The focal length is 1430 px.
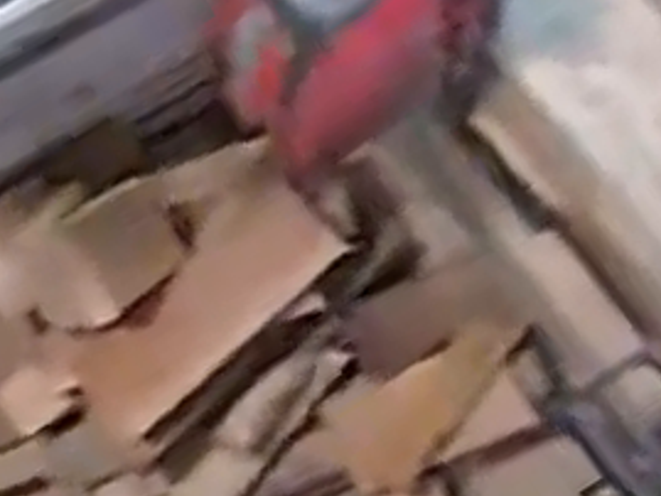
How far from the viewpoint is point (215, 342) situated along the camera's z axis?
4.248ft

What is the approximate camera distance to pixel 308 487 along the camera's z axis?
1350 mm

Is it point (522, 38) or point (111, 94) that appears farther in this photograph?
point (111, 94)

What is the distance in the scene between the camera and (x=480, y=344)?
1.369m

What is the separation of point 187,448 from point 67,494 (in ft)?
0.425

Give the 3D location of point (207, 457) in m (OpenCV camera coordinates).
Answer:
(-0.114, 0.196, 1.317)

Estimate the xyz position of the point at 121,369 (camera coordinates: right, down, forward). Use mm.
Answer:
(-192, 112, 1299)

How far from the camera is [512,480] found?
4.562 ft

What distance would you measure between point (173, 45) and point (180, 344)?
0.892 feet

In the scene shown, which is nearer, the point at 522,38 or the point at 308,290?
the point at 522,38

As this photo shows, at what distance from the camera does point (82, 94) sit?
1.276 m

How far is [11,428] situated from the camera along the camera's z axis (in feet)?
4.304

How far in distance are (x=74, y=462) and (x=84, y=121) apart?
0.319m

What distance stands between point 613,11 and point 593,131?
0.063m

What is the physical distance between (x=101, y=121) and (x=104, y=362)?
22.2 cm

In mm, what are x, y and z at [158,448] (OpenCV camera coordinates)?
(-160, 186, 1312)

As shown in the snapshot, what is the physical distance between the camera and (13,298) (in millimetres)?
1270

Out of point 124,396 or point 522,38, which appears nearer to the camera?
point 522,38

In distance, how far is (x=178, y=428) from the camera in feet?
4.288

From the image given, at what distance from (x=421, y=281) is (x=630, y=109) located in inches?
25.71

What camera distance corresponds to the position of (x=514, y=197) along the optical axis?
853 mm
